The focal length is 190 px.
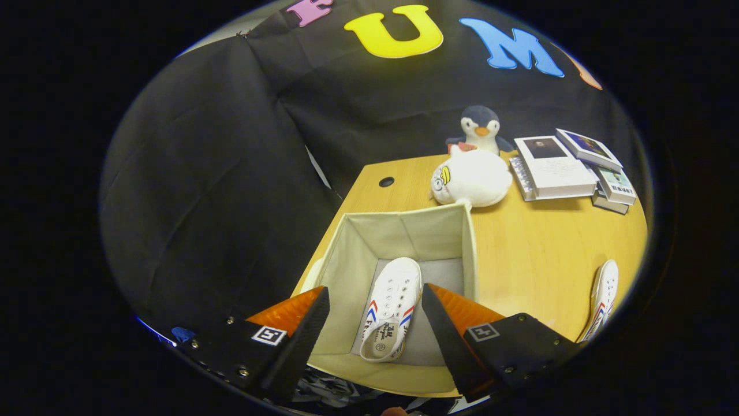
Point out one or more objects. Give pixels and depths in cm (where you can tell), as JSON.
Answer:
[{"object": "penguin plush", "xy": [480, 130], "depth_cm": 37.4}, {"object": "white plush toy", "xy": [471, 182], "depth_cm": 36.1}, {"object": "open beige fabric storage box", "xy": [404, 231], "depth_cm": 30.5}, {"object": "table", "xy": [537, 254]}]

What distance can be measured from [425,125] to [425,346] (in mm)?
774

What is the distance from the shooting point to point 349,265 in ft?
1.011

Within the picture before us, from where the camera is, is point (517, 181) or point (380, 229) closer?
point (380, 229)

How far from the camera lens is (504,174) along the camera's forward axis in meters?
0.342

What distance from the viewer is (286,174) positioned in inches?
30.83

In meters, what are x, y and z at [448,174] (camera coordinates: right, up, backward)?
(0.171, 0.107, -0.406)

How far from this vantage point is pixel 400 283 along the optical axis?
303 millimetres

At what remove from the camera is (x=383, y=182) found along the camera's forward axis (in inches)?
26.70

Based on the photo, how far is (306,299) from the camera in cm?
11.9

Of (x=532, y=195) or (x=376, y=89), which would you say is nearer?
(x=532, y=195)

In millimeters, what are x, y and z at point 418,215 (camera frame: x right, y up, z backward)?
(64, 0, -269)

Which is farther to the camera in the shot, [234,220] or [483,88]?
[234,220]

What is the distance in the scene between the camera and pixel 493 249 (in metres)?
0.325

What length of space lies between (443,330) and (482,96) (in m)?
0.739

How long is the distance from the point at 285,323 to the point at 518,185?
0.546 m

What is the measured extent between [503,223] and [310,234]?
2.769ft

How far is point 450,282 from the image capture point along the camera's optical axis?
12.12 inches
